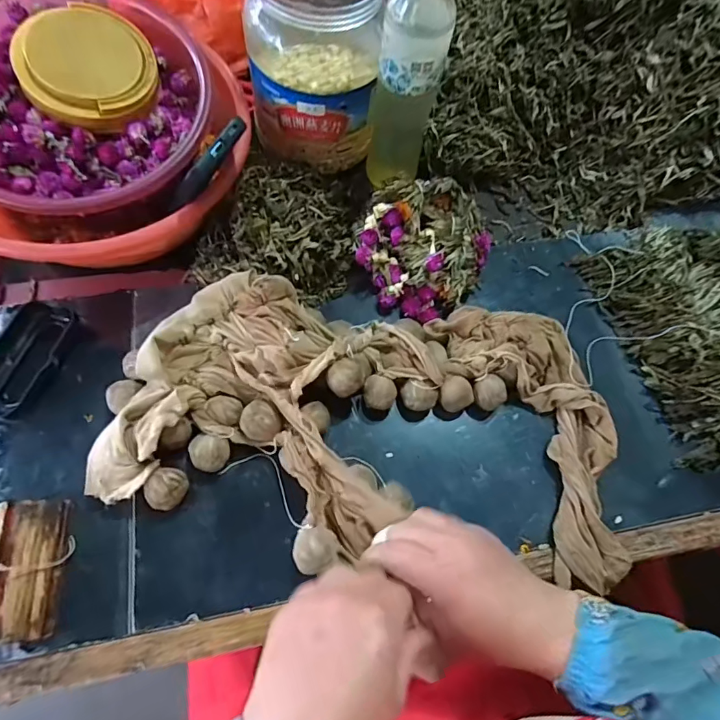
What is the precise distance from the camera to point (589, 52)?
530mm

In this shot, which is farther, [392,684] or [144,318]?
[144,318]

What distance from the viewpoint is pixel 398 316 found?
48.0 cm

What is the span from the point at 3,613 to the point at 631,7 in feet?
2.62

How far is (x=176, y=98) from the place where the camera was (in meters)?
0.47

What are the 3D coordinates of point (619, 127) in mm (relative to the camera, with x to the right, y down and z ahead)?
(303, -272, 536)

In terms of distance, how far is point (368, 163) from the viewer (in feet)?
1.78

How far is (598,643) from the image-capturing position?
11.13 inches

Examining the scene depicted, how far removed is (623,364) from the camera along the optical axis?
0.48m

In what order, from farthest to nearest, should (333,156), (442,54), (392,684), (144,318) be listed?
1. (333,156)
2. (144,318)
3. (442,54)
4. (392,684)

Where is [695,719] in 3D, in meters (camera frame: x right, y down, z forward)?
(0.194, 0.208, 0.266)

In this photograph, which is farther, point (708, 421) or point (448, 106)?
point (448, 106)

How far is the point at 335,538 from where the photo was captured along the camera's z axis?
0.39 m

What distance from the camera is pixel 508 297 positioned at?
0.50 m

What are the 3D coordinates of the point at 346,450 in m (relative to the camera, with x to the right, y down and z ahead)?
(-0.013, 0.084, 0.426)

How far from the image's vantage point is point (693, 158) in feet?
1.71

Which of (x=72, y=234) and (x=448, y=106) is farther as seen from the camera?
(x=448, y=106)

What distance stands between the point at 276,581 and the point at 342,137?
44.4 centimetres

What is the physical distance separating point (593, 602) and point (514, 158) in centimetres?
46.9

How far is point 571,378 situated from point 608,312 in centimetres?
10.5

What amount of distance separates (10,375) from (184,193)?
0.23 metres

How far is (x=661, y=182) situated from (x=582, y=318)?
0.633ft

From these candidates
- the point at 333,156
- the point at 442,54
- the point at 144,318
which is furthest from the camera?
the point at 333,156
